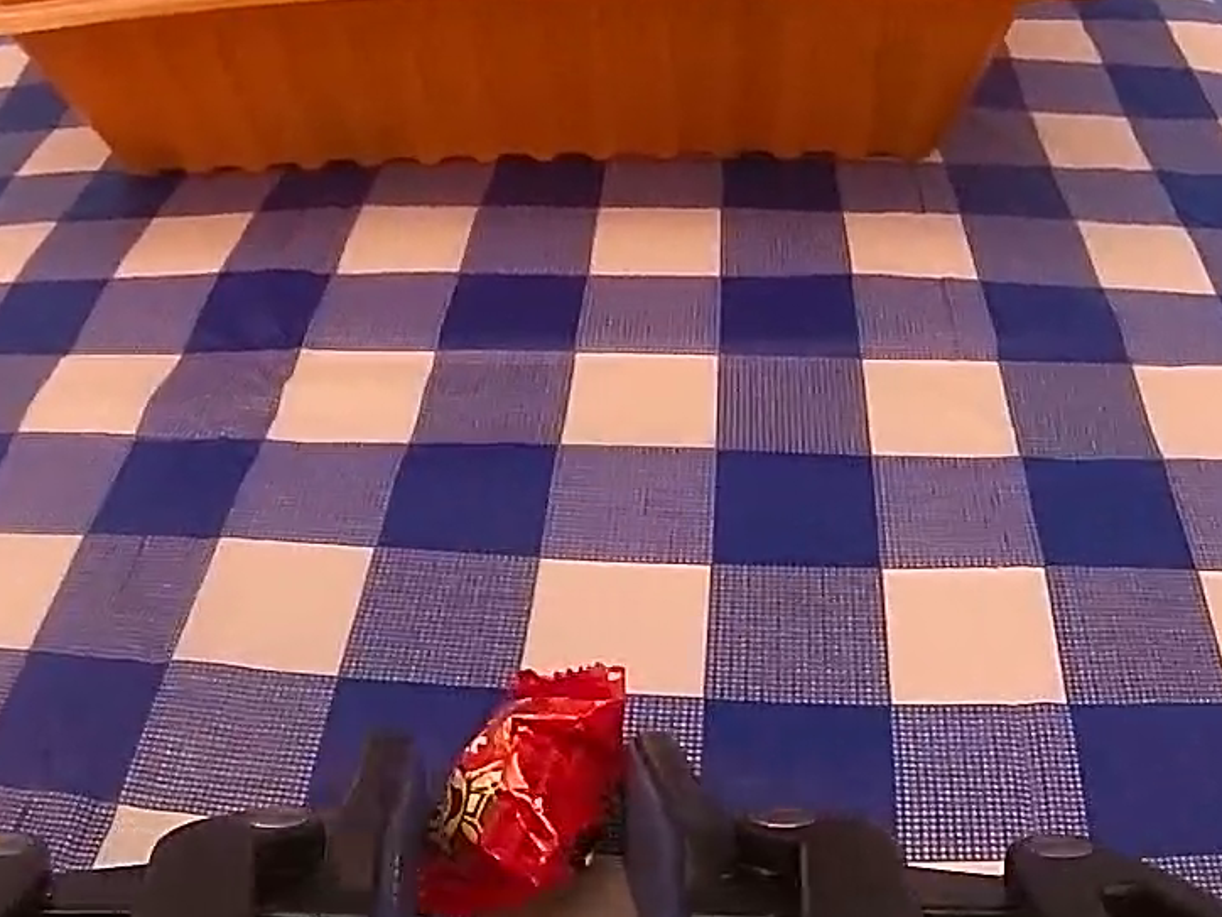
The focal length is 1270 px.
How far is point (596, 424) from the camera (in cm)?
23.3
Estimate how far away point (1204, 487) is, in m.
0.205
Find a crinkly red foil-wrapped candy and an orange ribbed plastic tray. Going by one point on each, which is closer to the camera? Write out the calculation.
Crinkly red foil-wrapped candy: pixel (525, 791), depth ~ 13.5 cm
Orange ribbed plastic tray: pixel (458, 86), depth ~ 28.8 cm
Comparison: 13.5 < 28.8
Answer: crinkly red foil-wrapped candy
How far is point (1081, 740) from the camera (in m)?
0.171
